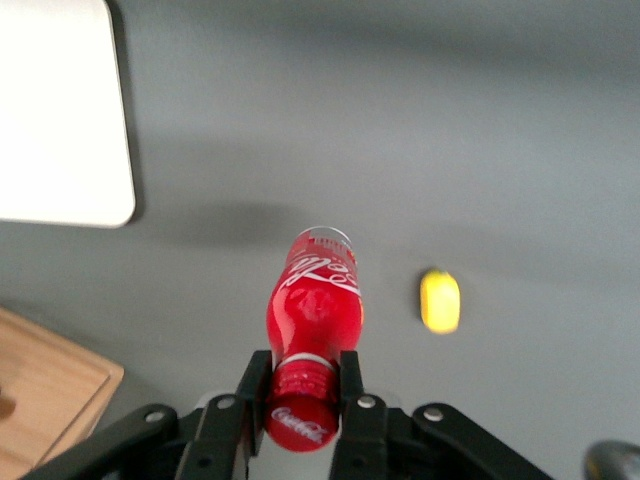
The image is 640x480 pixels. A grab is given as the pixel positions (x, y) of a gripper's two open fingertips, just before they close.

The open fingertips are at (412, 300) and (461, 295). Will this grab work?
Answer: Yes

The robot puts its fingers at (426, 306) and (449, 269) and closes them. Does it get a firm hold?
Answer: No

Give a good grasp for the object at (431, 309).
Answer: [[412, 298], [462, 294]]

